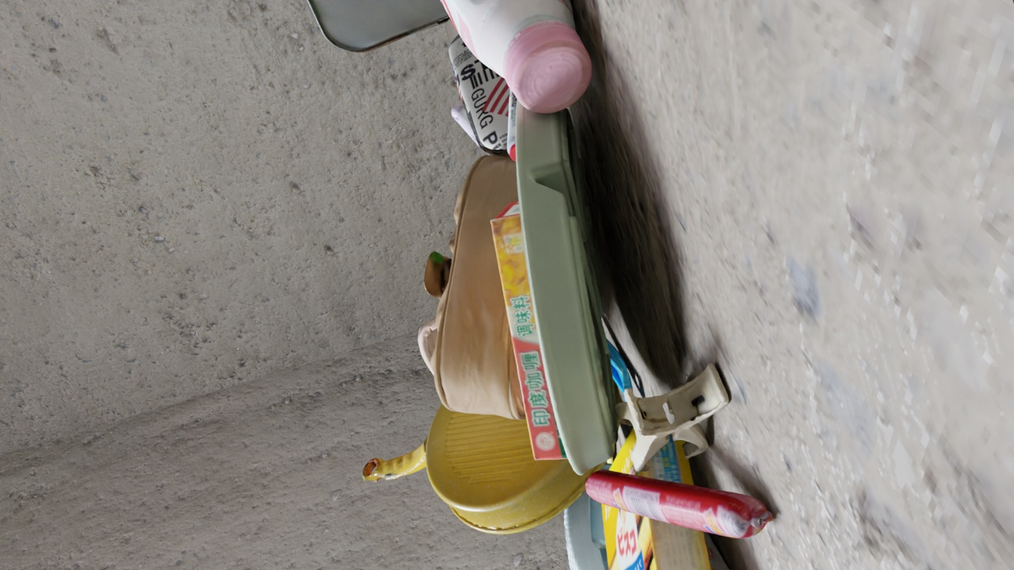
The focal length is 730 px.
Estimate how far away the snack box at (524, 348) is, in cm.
47.1
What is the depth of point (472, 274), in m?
0.530
